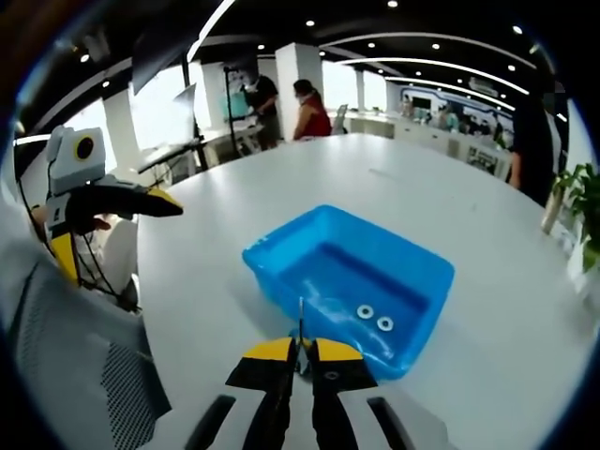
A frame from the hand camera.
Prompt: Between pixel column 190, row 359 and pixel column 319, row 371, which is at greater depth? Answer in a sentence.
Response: When pixel column 190, row 359 and pixel column 319, row 371 are compared by camera distance, the farther is pixel column 190, row 359.

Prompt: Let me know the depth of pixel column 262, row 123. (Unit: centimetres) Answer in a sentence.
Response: From where the picture was taken, pixel column 262, row 123 is about 215.2 centimetres away.

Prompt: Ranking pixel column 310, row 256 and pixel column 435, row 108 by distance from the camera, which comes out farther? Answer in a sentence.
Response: When pixel column 310, row 256 and pixel column 435, row 108 are compared by camera distance, the farther is pixel column 435, row 108.

